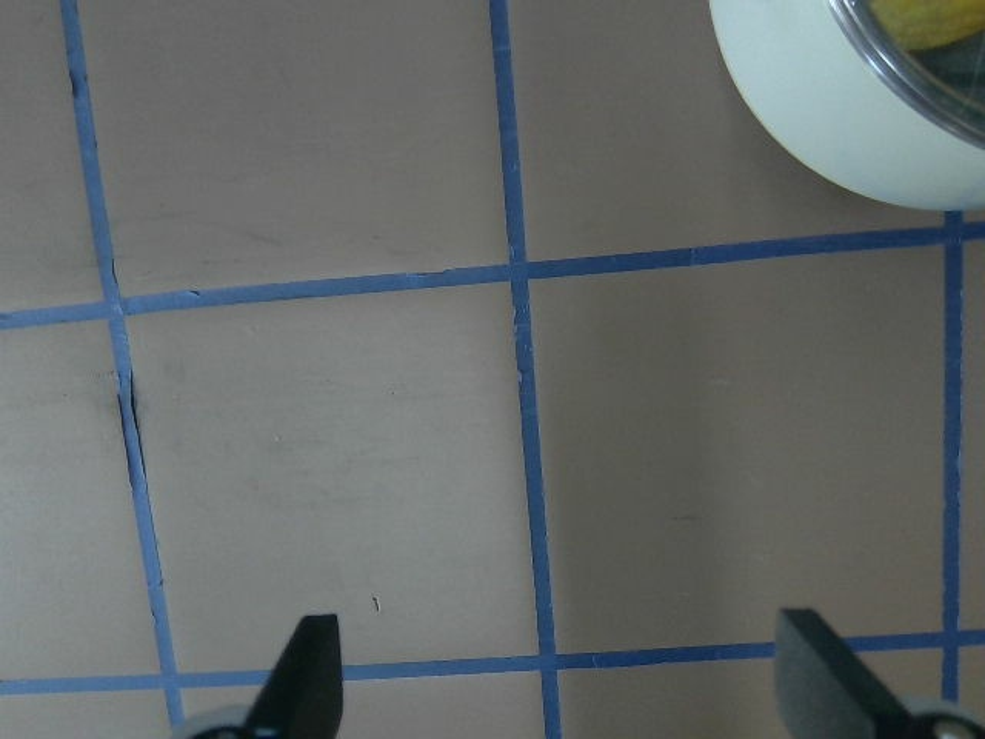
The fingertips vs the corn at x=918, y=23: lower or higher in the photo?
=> lower
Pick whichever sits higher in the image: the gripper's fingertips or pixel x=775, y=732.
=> the gripper's fingertips
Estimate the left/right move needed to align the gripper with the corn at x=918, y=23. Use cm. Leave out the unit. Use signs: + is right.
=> 17.5
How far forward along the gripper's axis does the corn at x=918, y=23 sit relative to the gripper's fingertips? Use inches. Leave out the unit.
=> 6.9
